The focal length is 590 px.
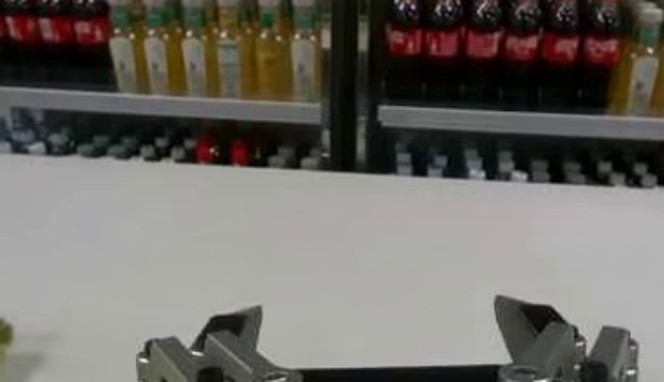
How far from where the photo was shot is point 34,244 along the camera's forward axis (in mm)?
505

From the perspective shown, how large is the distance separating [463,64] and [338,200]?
617 mm

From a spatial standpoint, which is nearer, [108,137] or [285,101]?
[285,101]

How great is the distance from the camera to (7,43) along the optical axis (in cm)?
121.6

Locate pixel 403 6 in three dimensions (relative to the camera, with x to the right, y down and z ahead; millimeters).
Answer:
(131, -334, 1053)

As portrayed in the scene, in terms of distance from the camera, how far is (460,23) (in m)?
1.064

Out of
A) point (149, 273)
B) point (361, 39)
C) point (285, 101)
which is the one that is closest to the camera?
point (149, 273)

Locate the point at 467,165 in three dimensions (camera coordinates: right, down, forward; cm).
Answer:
(28.3, -5.3, 120.7)

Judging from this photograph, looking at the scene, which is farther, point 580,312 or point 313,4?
point 313,4

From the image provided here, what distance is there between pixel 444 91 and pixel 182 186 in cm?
64.7

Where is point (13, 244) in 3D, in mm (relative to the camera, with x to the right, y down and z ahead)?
(-266, 45, 506)

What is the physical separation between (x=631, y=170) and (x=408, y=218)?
0.864 m

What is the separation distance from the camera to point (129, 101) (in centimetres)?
118.6

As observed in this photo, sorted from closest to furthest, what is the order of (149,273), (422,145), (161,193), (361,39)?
(149,273) < (161,193) < (361,39) < (422,145)

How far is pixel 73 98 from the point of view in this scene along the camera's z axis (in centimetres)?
120.2

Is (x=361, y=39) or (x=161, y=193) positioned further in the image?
(x=361, y=39)

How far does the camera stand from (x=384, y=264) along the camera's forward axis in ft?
1.554

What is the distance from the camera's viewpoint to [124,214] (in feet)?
1.821

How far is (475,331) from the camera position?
1.292ft

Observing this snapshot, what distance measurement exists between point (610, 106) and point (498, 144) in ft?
0.877

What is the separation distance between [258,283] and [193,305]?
51 millimetres

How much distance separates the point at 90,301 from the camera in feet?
1.419

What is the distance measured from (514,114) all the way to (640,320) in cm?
71.2
